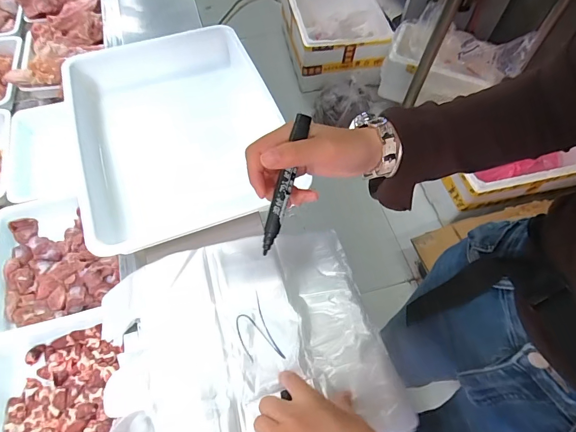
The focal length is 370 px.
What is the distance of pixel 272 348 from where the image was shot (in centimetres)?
43.1

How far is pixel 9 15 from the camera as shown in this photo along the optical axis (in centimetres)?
117.4

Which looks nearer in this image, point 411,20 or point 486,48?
point 486,48

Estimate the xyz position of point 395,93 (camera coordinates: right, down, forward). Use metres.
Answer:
(0.500, -0.569, 1.709)

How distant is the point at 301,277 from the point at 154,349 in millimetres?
198

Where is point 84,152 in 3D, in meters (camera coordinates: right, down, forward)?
(-0.298, -0.093, 0.539)

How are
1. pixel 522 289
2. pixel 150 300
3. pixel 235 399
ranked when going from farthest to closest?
pixel 150 300 > pixel 235 399 > pixel 522 289

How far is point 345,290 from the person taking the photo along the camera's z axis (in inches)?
19.19

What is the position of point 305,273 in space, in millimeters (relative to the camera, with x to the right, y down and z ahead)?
(24, 78, 497)

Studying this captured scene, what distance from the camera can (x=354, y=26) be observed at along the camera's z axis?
1.825m

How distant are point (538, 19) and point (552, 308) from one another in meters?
1.926

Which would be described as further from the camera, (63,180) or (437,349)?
(63,180)

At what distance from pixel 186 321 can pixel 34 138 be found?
75.6 cm

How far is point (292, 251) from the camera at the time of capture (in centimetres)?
51.4

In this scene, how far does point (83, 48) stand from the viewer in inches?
40.65

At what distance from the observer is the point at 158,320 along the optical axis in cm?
44.8

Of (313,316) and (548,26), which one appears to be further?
(548,26)

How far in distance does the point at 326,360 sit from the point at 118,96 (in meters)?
0.528

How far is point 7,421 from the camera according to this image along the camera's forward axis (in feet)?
2.028

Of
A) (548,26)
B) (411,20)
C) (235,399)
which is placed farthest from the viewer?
(411,20)

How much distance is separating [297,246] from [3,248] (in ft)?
2.165

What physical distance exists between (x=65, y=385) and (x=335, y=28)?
1838 mm

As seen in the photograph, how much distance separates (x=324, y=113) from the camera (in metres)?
1.743
